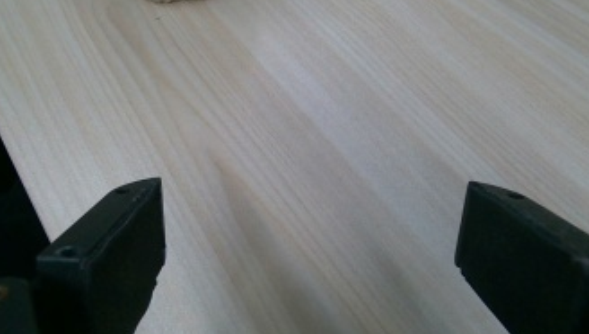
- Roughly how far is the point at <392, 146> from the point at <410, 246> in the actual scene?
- 3.7 cm
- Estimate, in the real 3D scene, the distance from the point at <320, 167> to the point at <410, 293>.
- 5.2 cm
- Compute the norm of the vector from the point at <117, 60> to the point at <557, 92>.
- 17.9 cm
